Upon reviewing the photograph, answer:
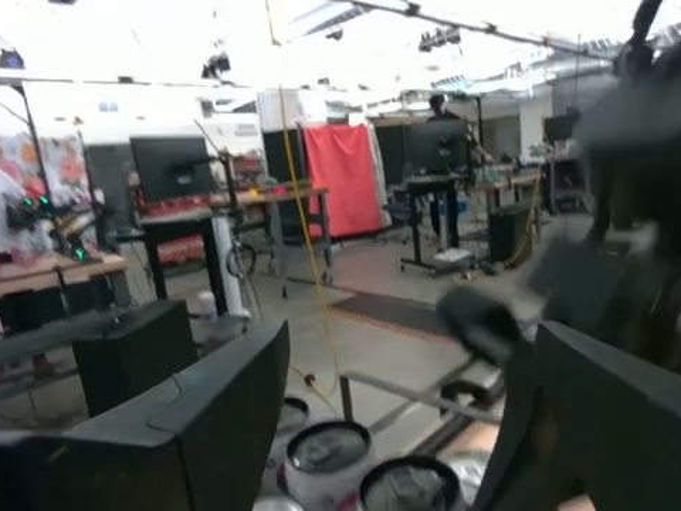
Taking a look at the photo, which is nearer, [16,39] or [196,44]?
[16,39]

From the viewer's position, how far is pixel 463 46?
16.551 feet

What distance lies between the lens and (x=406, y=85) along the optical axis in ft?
17.133

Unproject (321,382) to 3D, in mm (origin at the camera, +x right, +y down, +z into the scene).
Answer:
(-106, 724, 2627)

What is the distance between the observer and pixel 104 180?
421.4cm

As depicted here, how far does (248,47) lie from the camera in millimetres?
4969

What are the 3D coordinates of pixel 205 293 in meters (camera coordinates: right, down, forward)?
(-1.057, 0.297, 3.684)

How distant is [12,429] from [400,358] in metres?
2.113

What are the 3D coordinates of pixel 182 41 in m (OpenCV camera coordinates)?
(-1.568, -2.126, 4.688)

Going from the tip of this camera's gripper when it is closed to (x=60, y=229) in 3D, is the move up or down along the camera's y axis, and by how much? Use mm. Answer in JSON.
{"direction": "up", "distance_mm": 181}

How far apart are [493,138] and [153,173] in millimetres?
3733

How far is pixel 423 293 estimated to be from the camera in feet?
12.855

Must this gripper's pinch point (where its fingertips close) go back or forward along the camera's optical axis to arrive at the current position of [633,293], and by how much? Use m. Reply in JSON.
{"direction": "forward", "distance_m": 0.052}

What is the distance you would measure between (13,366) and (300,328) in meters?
1.748

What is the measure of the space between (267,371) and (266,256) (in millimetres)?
4976

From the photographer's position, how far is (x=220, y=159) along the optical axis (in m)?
3.448

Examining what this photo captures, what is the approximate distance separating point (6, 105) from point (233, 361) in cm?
374.4

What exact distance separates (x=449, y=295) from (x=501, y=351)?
5.0 centimetres

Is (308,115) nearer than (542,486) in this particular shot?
No

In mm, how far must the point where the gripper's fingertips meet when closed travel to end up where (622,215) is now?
153

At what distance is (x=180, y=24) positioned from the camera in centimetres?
458.7

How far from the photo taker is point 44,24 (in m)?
4.161

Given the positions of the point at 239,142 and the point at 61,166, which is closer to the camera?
the point at 61,166

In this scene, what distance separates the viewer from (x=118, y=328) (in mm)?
2265

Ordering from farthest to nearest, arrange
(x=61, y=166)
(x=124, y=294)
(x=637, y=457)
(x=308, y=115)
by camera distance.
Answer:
(x=308, y=115) → (x=61, y=166) → (x=124, y=294) → (x=637, y=457)

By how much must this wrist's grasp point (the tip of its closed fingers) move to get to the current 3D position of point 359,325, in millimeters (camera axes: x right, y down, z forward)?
(129, 503, 3310)

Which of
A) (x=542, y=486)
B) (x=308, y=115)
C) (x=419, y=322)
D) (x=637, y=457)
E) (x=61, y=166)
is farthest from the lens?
(x=308, y=115)
